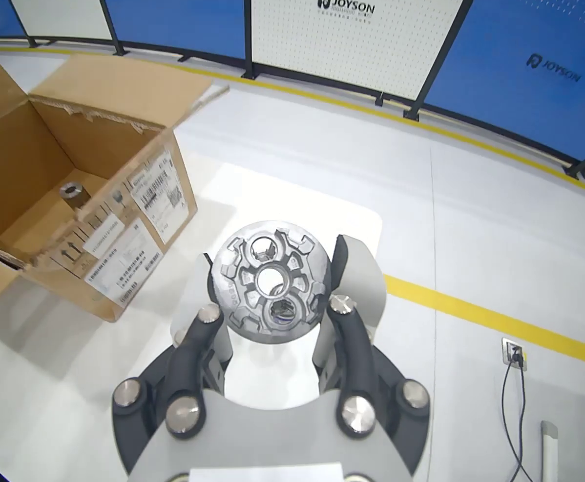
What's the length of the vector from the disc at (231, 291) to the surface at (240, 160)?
Around 1.49 metres, point to point.

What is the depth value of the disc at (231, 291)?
0.10 metres or so.

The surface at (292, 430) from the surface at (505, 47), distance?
I'd say 2.47 metres.

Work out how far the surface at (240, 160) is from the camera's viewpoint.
I'd say 1.47 metres.

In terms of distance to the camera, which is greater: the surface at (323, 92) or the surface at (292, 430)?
I'd go with the surface at (323, 92).

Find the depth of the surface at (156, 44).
Around 2.13 metres.

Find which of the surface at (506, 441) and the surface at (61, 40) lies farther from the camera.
The surface at (61, 40), I'd say.

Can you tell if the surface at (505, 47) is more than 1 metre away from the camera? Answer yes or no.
yes

